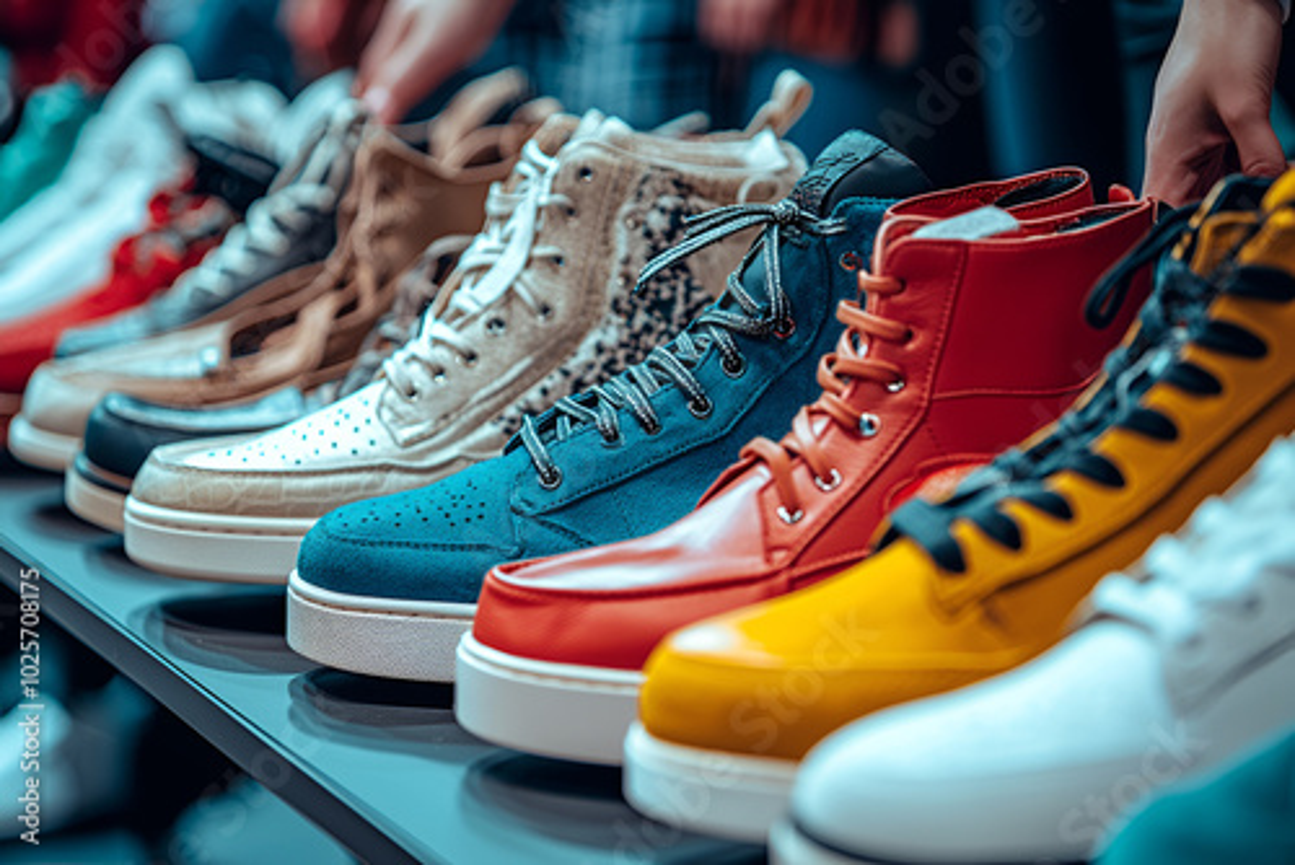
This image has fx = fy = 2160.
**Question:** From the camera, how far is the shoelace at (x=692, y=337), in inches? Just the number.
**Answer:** 28.9

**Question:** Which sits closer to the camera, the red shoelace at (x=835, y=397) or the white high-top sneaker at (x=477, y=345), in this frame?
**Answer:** red shoelace

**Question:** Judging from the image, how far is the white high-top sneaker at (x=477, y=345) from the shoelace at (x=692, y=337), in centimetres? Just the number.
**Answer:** 13.0

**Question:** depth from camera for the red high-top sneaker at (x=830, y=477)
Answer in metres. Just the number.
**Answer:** 0.644

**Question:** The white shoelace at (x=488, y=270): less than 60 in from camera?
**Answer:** Yes

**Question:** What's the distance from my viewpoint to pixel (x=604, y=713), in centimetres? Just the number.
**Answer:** 64.0

